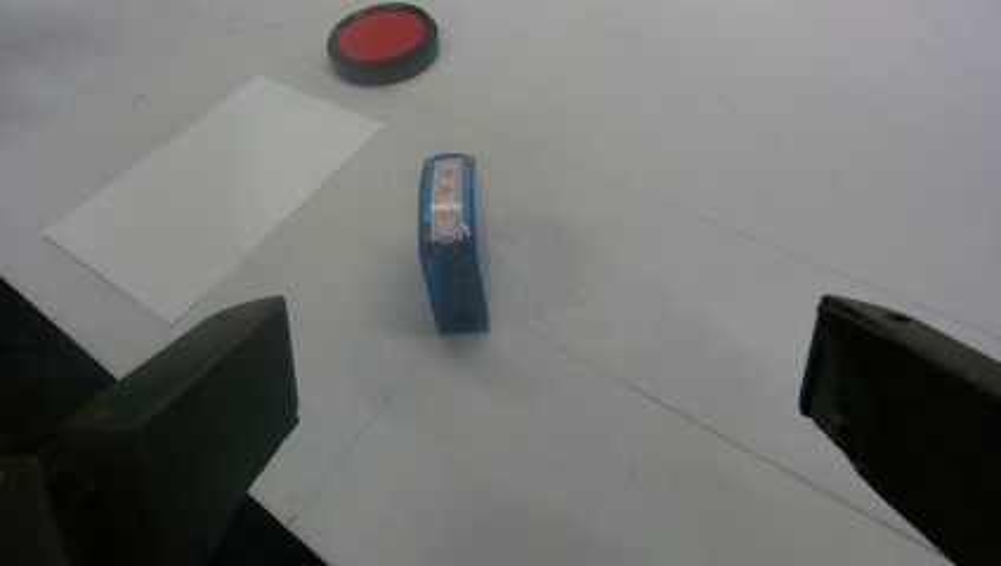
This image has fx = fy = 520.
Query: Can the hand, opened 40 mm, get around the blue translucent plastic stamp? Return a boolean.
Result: true
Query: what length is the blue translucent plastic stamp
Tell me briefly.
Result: I'd guess 68 mm.
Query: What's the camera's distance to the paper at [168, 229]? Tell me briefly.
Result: Its depth is about 255 mm.
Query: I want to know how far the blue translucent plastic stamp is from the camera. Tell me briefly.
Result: Its depth is about 169 mm.
